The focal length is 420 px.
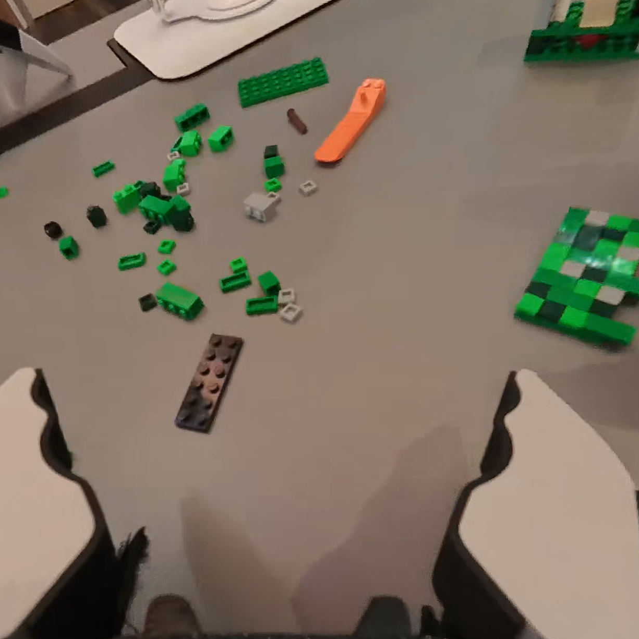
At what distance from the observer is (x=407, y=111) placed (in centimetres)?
29.4

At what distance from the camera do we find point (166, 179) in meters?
0.275

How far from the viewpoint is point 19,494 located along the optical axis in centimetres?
6.7

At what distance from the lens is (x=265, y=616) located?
0.416 feet

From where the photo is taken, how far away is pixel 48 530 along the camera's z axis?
0.061m

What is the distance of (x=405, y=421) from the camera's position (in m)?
0.166

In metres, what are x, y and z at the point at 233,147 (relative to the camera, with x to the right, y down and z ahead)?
(-0.060, -0.114, 0.301)

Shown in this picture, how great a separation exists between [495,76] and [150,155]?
9.14 inches

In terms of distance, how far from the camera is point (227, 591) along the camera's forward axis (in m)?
0.133

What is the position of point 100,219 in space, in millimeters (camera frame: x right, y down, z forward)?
(-140, -62, 265)

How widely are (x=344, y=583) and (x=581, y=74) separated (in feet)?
1.023

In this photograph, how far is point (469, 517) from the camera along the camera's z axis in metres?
0.072

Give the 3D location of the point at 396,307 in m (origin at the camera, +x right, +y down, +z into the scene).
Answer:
(0.034, -0.004, 0.200)

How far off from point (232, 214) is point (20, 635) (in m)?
0.235

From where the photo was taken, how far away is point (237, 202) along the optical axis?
0.865 feet
